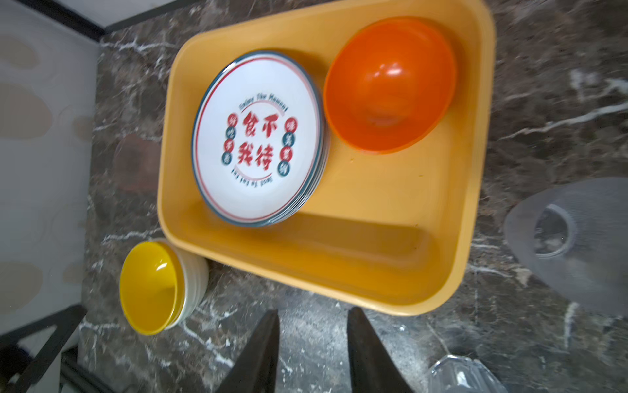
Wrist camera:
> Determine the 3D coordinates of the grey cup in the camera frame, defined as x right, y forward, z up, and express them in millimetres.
(156, 133, -25)
